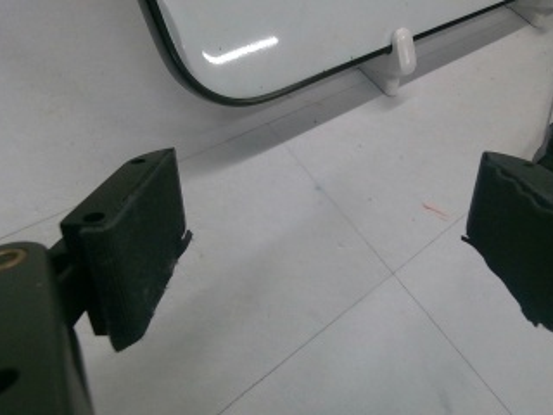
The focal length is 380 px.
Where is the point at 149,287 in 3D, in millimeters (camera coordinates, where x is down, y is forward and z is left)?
(17, 83, 27)

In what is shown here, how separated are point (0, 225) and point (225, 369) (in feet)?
0.314

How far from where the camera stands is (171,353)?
127 millimetres

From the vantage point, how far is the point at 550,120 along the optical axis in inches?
8.44

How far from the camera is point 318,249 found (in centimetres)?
15.5

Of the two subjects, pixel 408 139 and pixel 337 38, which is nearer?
pixel 337 38

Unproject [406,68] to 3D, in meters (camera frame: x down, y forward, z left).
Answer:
(-0.072, 0.189, -0.068)

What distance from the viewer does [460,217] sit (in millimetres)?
174

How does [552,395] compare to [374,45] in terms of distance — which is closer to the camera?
[552,395]

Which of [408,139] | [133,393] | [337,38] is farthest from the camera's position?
[408,139]

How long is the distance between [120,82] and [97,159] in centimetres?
4.7

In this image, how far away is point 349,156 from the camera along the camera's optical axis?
18.2 cm

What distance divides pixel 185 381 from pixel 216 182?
0.257 ft

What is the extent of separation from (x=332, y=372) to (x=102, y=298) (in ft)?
0.290

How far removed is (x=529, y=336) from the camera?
0.148m

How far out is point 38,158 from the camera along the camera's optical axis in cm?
15.7

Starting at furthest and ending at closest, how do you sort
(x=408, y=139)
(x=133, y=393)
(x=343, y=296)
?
(x=408, y=139)
(x=343, y=296)
(x=133, y=393)

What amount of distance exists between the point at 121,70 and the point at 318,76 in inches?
3.83

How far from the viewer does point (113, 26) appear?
0.202 m

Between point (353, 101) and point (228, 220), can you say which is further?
point (353, 101)

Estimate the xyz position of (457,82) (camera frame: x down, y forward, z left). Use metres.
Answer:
(-0.078, 0.225, -0.113)

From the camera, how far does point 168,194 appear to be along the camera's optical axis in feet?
0.312

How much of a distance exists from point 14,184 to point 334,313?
0.132 m
